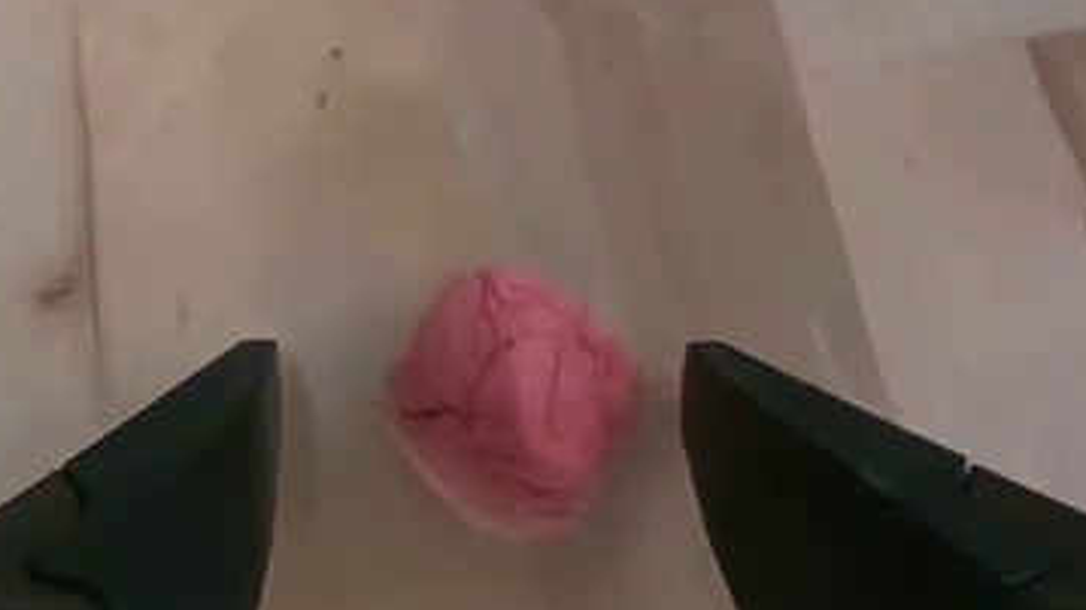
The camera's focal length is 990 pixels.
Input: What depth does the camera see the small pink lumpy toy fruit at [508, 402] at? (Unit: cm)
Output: About 9.3cm from the camera.
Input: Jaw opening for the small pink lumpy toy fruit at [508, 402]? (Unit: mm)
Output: 24mm or so.
